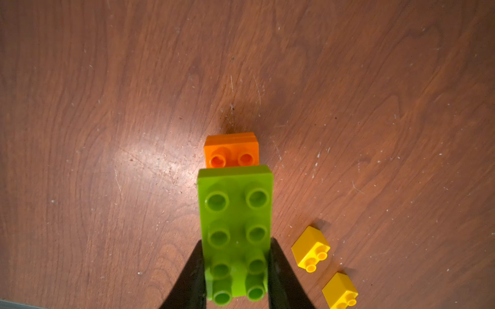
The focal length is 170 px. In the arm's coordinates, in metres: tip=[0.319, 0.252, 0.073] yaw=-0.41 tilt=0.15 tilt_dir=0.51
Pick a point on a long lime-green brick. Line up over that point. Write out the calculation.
Long lime-green brick: pixel (236, 214)
Spot straight below the gripper: (240, 250)
Gap right in the image ≈ -0.003 m
Gap up in the image ≈ 0.029 m
Image right, in the arm's axes = (cos(yaw), sin(yaw)) = (cos(-0.41), sin(-0.41)) = (0.917, -0.399)
Image up, in the arm's axes = (-sin(yaw), cos(yaw)) = (0.399, 0.917)
Move = gap right × image right + gap up × image up = -0.003 × (0.917, -0.399) + 0.029 × (0.399, 0.917) = (0.009, 0.028) m
New position = tip + move = (0.319, 0.252) + (0.009, 0.028) = (0.328, 0.280) m
Length of the move = √(0.009² + 0.028²) = 0.029 m
Lined up before the move (within 0.02 m)? 0.029 ≥ 0.02, so no
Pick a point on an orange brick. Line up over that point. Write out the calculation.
Orange brick: pixel (232, 150)
Spot straight below the gripper: (240, 250)
Gap right in the image ≈ -0.003 m
Gap up in the image ≈ 0.045 m
Image right, in the arm's axes = (cos(yaw), sin(yaw)) = (cos(-0.41), sin(-0.41)) = (0.917, -0.399)
Image up, in the arm's axes = (-sin(yaw), cos(yaw)) = (0.399, 0.917)
Move = gap right × image right + gap up × image up = -0.003 × (0.917, -0.399) + 0.045 × (0.399, 0.917) = (0.015, 0.042) m
New position = tip + move = (0.319, 0.252) + (0.015, 0.042) = (0.334, 0.294) m
Length of the move = √(0.015² + 0.042²) = 0.045 m
Lined up before the move (within 0.02 m)? 0.045 ≥ 0.02, so no
